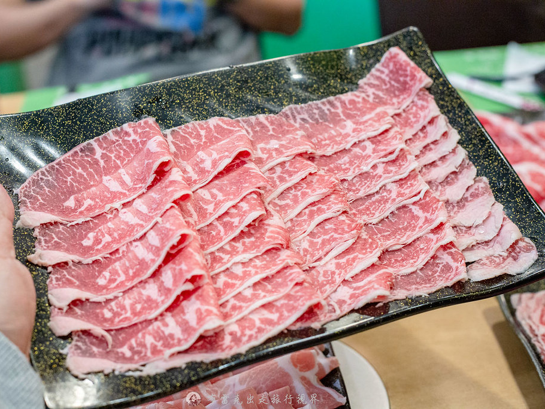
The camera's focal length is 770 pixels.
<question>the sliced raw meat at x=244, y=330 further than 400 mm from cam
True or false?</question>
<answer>true</answer>
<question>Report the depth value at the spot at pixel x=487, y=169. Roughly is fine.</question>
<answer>about 672 mm</answer>
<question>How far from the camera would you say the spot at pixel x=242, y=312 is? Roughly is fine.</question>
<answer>about 534 mm</answer>
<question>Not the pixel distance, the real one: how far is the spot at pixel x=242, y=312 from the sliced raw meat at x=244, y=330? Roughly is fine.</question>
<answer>about 15 mm</answer>
